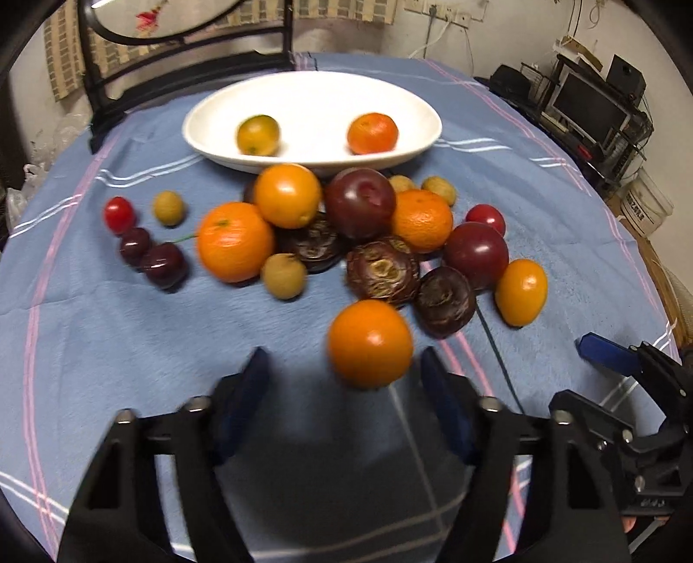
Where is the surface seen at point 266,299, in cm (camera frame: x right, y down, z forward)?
(-4.2, 0.8, 14.2)

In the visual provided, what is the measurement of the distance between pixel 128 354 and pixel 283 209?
123mm

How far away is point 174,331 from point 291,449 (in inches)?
3.46

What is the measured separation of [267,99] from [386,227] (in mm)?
262

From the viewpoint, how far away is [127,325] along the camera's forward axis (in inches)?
4.75

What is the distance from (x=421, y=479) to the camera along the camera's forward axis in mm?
97

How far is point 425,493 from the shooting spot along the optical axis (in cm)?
9.3

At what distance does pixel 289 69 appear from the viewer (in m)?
0.305

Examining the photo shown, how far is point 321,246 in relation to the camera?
14.4 centimetres

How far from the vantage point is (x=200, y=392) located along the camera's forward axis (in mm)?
110

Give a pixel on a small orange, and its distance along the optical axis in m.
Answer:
(372, 133), 0.182 m

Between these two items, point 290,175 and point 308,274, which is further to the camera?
point 308,274

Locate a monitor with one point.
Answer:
(588, 103)

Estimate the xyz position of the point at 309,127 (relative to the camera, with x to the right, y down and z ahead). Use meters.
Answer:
(-0.034, -0.158, 0.234)

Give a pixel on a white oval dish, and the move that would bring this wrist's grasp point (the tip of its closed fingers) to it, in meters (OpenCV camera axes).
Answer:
[416, 129], offset (0.075, -0.194, 0.103)

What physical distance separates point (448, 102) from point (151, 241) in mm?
456

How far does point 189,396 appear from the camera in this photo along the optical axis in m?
0.108

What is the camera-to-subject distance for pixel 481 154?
0.251 meters

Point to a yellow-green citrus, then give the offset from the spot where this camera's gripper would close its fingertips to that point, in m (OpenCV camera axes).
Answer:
(257, 135), offset (-0.064, -0.146, 0.040)

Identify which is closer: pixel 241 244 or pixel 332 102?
pixel 241 244

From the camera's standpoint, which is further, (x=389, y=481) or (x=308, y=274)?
(x=308, y=274)
